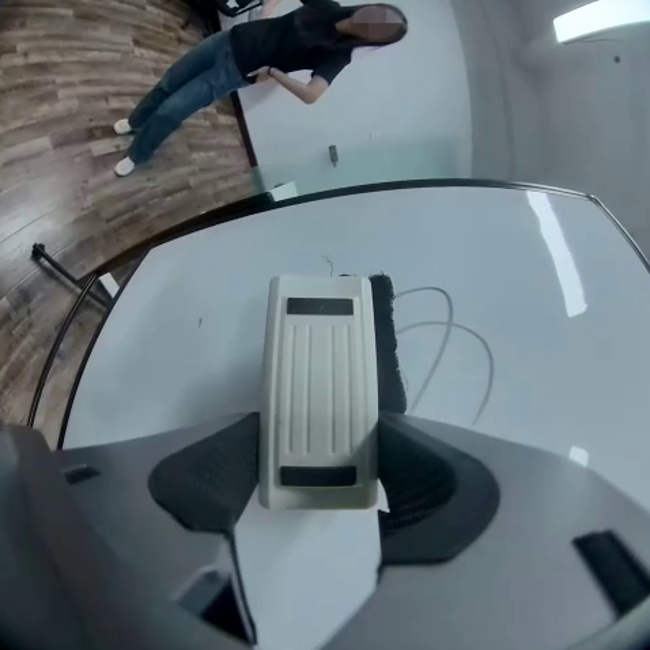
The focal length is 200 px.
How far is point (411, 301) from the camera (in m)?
0.156
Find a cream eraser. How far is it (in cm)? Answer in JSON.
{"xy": [317, 377], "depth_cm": 9.0}
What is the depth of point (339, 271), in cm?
19.2
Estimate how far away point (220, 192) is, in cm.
162.6
